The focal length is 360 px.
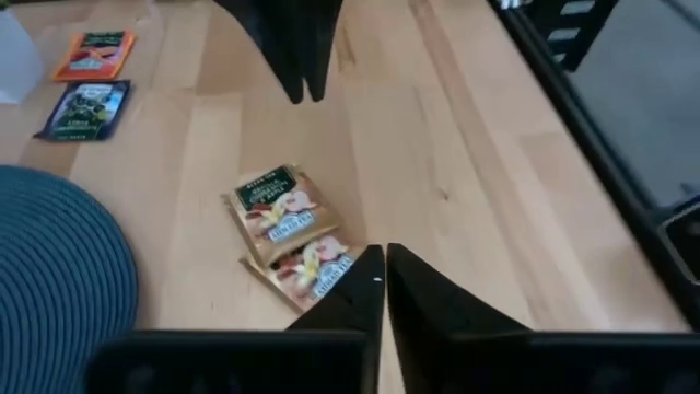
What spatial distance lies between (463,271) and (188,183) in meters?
0.221

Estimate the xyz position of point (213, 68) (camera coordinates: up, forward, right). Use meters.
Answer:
(0.137, 0.365, -0.145)

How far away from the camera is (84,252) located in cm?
24.7

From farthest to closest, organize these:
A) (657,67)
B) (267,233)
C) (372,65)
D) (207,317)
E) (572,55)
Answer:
(657,67)
(572,55)
(372,65)
(267,233)
(207,317)

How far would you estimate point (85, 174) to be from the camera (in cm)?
29.1

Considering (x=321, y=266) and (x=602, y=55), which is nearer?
(x=321, y=266)

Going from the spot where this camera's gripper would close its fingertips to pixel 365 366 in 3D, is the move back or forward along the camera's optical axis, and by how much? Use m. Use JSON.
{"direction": "back", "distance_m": 0.073}

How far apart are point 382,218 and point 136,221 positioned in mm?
186

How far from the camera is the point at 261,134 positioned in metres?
0.312

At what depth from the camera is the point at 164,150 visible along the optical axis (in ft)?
0.997

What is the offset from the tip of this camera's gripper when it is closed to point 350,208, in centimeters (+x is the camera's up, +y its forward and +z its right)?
(1.3, 15.9, -1.2)

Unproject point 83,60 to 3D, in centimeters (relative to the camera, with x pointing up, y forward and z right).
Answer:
(14.5, 36.3, -28.0)

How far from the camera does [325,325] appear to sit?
60 millimetres

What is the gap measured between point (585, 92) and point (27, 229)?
1.561ft

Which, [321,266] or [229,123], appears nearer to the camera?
[321,266]

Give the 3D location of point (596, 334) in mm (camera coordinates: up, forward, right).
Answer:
(-14, 37, 26)

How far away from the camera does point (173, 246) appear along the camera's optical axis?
0.834 ft

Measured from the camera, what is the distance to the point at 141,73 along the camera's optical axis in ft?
1.179

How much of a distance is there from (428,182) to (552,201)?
0.094 metres

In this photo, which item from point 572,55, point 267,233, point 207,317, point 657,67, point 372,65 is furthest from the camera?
point 657,67

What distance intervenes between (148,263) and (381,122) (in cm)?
21.6

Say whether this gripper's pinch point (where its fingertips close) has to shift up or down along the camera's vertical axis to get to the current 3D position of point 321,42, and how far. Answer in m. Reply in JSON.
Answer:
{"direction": "up", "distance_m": 0.107}

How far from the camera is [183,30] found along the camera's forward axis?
0.407m

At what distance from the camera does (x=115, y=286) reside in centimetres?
23.1

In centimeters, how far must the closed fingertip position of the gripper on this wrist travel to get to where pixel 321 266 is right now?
13.6

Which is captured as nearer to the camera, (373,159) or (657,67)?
(373,159)

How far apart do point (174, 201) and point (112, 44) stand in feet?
0.764
